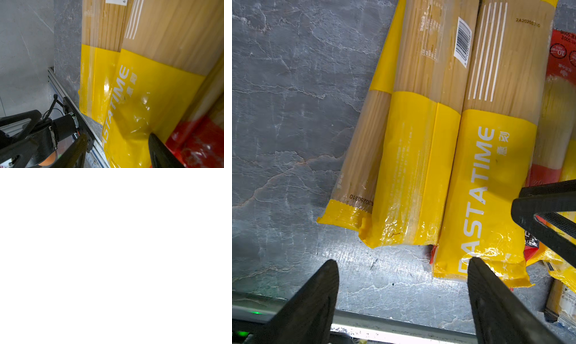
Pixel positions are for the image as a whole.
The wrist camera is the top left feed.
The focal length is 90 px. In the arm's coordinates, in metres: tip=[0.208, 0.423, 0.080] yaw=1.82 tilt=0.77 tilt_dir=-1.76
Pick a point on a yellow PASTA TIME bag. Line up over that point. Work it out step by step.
Yellow PASTA TIME bag: at (135, 94)
Going straight down, the gripper lands at: (124, 133)
Offset right in the image ≈ 0.009 m
Offset up in the image ≈ 0.041 m
Image right, in the arm's axes = (cos(yaw), sin(yaw)) = (cos(1.82), sin(1.82)) = (-0.247, 0.969)
Image up, in the arm's axes = (-sin(yaw), cos(yaw)) = (-0.969, -0.247)
Move = offset right · image right + offset up · image up = 0.009 · (-0.247, 0.969) + 0.041 · (-0.969, -0.247) = (-0.042, -0.001) m
Target = tip + move = (0.208, 0.423) + (-0.042, -0.001) = (0.166, 0.422) m
Distance to move = √((-0.042)² + (-0.001)²) = 0.042 m
Lined up before moving (within 0.02 m)? 0.042 ≥ 0.02, so no
